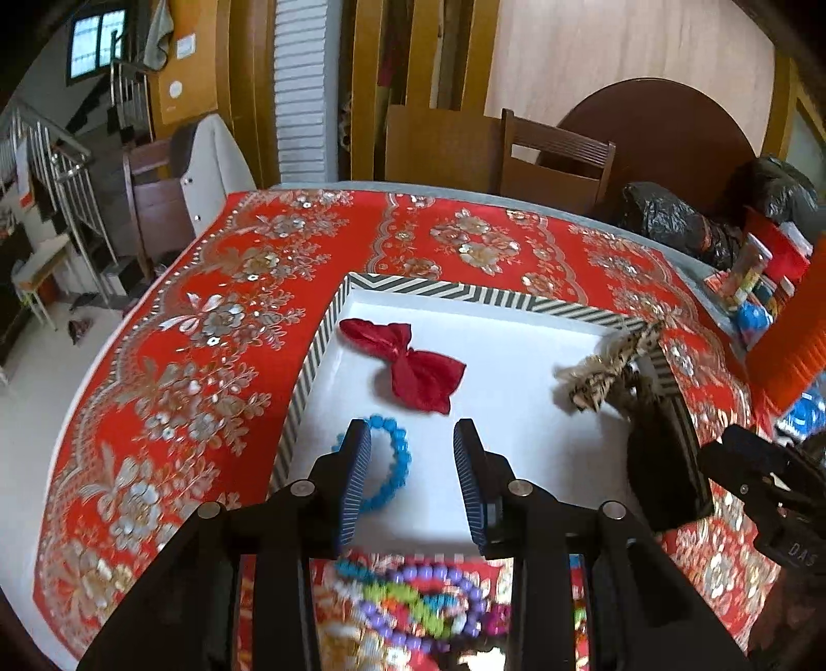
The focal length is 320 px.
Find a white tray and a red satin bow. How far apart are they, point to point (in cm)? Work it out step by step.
White tray: pixel (511, 338), depth ≈ 29.6 cm
Red satin bow: pixel (426, 378), depth ≈ 22.9 cm
Offset in the image plane ≈ 9.1 cm
Depth offset = 29.6 - 22.9 = 6.7 cm
Total distance = √(offset in the image plane² + depth offset²) = √(9.1² + 6.7²) = 11.3 cm
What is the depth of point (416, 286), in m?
0.293
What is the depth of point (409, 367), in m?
0.226
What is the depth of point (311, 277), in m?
0.342
